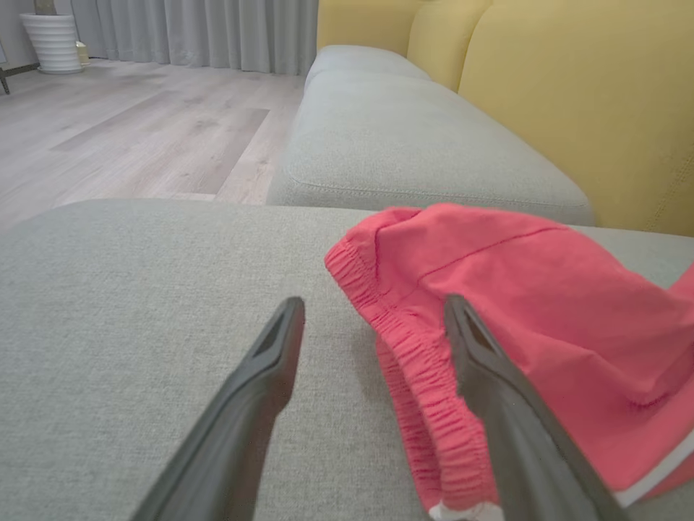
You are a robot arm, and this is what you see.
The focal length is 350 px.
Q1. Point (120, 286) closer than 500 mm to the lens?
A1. yes

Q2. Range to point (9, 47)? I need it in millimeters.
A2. approximately 2397 mm

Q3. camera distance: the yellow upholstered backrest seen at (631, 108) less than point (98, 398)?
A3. no

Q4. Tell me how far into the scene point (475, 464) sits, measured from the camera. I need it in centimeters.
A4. approximately 11.8 cm

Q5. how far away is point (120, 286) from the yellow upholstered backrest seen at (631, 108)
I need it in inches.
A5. approximately 30.4 in

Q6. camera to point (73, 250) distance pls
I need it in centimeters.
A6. approximately 29.7 cm

